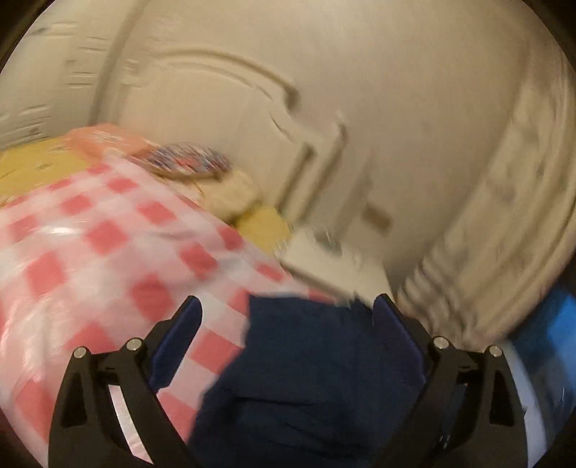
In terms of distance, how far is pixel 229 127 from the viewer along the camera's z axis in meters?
1.00

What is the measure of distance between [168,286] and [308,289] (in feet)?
0.92

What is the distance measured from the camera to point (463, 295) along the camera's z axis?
0.63 m

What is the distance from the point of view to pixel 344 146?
0.97 metres

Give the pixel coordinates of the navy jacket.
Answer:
[306,377]

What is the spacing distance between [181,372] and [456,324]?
2.903ft

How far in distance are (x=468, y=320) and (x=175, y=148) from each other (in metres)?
1.39

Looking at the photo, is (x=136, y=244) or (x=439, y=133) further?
(x=439, y=133)

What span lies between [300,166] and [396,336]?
1.01m

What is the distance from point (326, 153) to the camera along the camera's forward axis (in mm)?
953

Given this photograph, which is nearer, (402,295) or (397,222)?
(402,295)

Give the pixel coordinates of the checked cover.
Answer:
(90,252)

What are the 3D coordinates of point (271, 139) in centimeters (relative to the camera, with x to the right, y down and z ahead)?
(-7.4, -46.5, 98.7)

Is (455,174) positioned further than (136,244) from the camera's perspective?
Yes

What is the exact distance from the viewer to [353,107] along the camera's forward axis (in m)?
0.89

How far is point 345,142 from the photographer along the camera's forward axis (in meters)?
0.96

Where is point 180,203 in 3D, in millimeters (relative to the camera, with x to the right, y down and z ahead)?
(-212, -67, 402)

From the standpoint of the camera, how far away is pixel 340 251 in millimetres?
1048

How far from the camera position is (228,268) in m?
0.39
